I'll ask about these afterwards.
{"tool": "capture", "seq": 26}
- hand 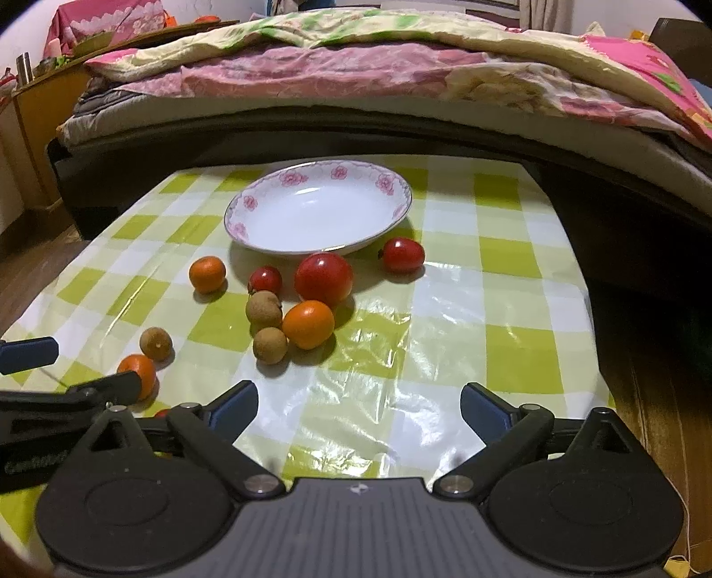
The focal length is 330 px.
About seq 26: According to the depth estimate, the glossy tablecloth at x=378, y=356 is 21.9 centimeters from the camera.
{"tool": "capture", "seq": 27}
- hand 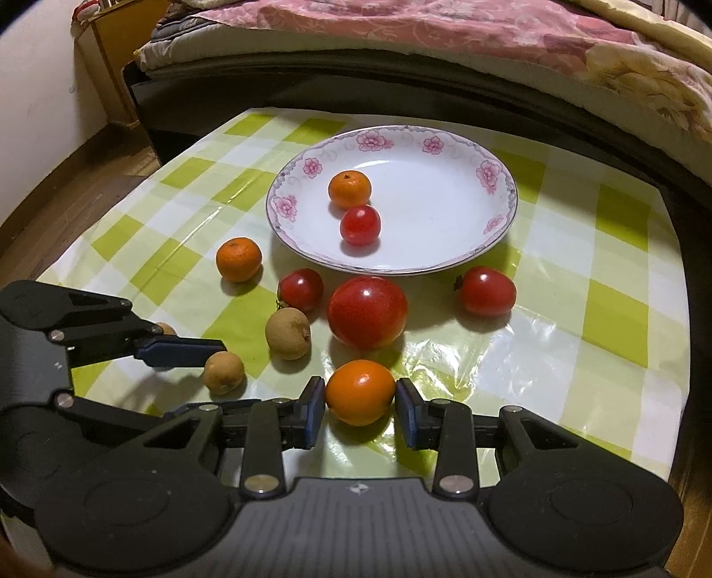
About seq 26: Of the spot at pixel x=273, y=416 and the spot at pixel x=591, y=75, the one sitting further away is the spot at pixel x=591, y=75.
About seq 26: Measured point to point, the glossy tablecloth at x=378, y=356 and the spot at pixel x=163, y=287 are 21.3 centimeters apart.
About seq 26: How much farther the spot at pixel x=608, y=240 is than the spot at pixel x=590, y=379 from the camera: 16.8 centimeters.
